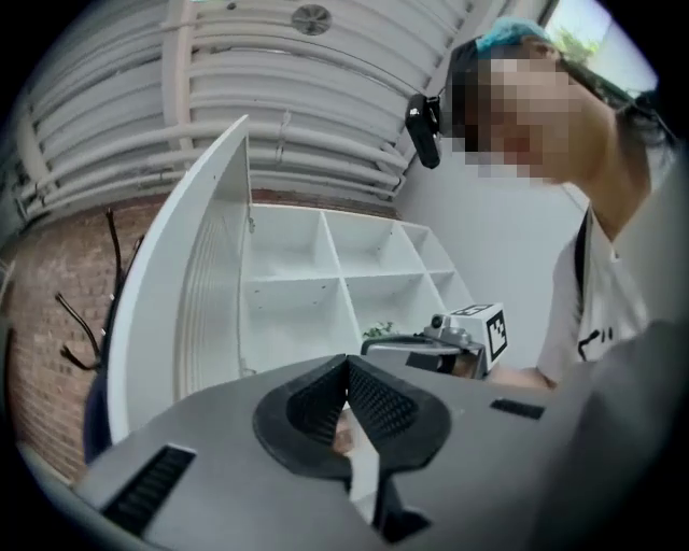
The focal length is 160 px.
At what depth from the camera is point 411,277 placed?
667 mm

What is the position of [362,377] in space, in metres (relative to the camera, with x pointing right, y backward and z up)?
(0.010, -0.088, -0.062)

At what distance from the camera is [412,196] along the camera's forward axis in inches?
55.33

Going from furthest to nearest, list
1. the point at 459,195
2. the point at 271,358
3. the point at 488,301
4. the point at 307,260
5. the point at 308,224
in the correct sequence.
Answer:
the point at 459,195 > the point at 488,301 > the point at 307,260 > the point at 308,224 > the point at 271,358

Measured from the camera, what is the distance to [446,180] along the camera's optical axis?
42.22 inches

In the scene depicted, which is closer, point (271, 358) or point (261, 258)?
point (271, 358)

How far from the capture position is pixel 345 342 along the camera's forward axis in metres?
0.459

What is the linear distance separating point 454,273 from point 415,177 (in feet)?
3.551

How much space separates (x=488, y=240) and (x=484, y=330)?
3.543 feet

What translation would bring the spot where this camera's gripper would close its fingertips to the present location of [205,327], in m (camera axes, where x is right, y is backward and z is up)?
(-0.169, -0.038, -0.008)

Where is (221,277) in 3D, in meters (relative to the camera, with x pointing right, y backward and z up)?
(-0.195, -0.220, -0.005)

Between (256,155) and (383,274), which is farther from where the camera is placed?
(256,155)

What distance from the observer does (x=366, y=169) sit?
113.9cm

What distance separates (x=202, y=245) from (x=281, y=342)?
0.476 meters

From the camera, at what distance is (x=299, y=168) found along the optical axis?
1.053m

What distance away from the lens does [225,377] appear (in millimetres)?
173

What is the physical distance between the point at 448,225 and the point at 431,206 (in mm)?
248

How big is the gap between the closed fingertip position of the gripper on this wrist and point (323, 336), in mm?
531

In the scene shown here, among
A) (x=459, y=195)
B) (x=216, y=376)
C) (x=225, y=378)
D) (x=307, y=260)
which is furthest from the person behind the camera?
(x=459, y=195)

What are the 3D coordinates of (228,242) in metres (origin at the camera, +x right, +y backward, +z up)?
(-0.216, -0.261, 0.059)

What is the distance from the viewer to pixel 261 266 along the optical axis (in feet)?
2.150

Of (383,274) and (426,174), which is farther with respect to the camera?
(426,174)

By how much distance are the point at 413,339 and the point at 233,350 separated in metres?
0.293

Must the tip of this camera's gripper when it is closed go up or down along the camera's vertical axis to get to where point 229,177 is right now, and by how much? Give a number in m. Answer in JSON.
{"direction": "up", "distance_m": 0.232}

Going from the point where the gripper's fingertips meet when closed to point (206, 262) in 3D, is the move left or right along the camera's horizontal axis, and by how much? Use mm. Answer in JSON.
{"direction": "left", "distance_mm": 180}

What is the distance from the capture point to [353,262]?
882mm

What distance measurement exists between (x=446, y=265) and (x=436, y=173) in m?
0.875
